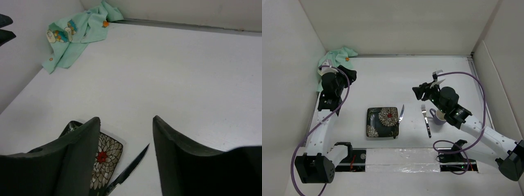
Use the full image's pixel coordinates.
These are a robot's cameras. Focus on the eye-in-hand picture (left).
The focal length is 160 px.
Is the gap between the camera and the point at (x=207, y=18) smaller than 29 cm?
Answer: No
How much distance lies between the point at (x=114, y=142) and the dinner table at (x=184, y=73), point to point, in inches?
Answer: Looks like 10.8 in.
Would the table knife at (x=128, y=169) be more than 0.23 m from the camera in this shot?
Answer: Yes
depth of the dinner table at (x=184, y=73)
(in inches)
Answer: About 18.3 in.
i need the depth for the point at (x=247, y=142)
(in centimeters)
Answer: Close to 32.9 cm.
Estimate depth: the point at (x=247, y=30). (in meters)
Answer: Estimated at 0.492 m.
